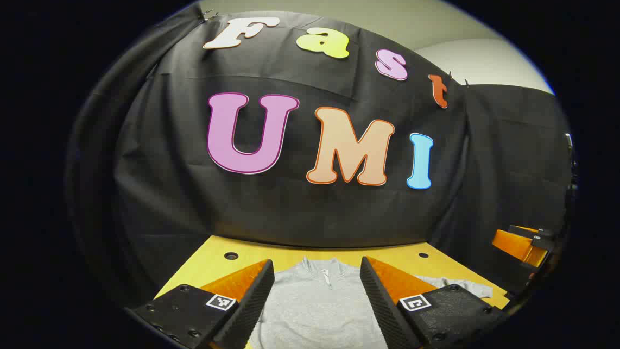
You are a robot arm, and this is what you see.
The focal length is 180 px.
How far away does the black cloth back wall at [298, 214] sit from the point where this was shot?
approximately 621 mm
How far away does the surface at [307, 107] sit from the point where this was shot?
approximately 553 mm
How far away does the yellow wooden table at [215, 261] sit from the point where this was shot?
approximately 452 mm
How far away does the surface at [428, 95] sit from the point where this was shot?
approximately 631 mm
How far away does the surface at [412, 230] sit from the point where this was shot?
approximately 691 mm
